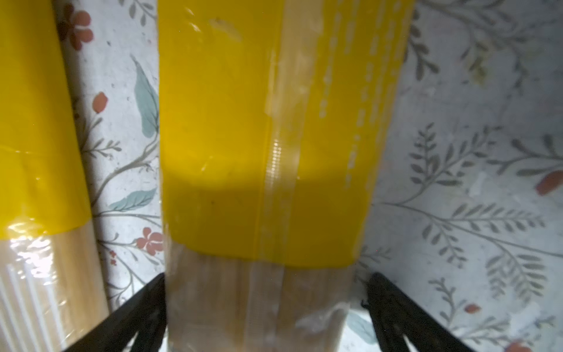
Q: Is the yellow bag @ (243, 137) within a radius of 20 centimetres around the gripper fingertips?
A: Yes
